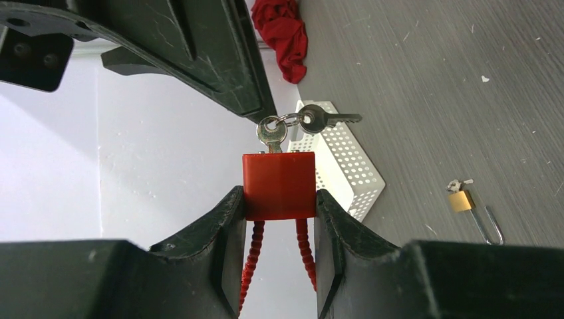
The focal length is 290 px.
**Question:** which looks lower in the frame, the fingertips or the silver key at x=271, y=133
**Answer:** the fingertips

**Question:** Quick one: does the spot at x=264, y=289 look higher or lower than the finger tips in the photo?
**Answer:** lower

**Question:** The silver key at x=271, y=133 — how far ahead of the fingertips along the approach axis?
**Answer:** 0.5 inches

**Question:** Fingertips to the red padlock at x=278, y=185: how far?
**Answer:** 0.9 inches

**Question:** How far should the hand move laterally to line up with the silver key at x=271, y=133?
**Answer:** left: 0.1 inches

